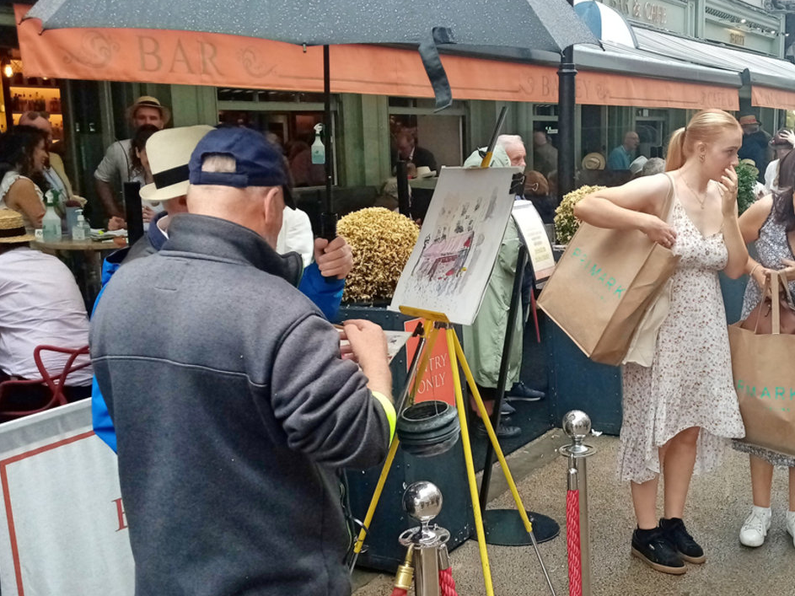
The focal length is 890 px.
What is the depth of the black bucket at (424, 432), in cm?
248.8
